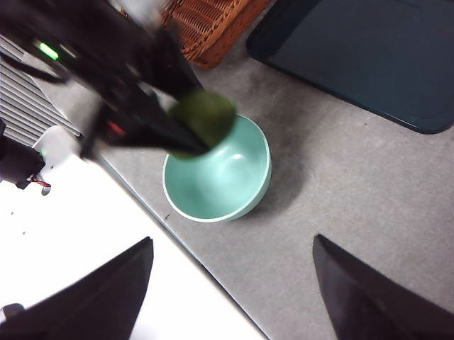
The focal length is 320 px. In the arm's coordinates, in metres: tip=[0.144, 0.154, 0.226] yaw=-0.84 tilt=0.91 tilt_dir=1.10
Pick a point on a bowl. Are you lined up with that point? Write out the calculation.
Bowl: at (220, 173)
Spot straight below the gripper: (325, 293)
Error right in the image ≈ -0.103 m
Error up in the image ≈ 0.134 m
Image right, in the arm's axes = (cos(yaw), sin(yaw)) = (cos(-0.84), sin(-0.84)) = (0.667, -0.745)
Image up, in the arm's axes = (-sin(yaw), cos(yaw)) = (0.745, 0.667)
Move = error right * image right + error up * image up = -0.103 * (0.667, -0.745) + 0.134 * (0.745, 0.667) = (0.031, 0.166) m
New position = tip + move = (0.144, 0.154) + (0.031, 0.166) = (0.175, 0.320) m
Length of the move = sqrt(0.031^2 + 0.166^2) = 0.169 m
Lined up (within 0.02 m)? 0.169 >= 0.02, so no
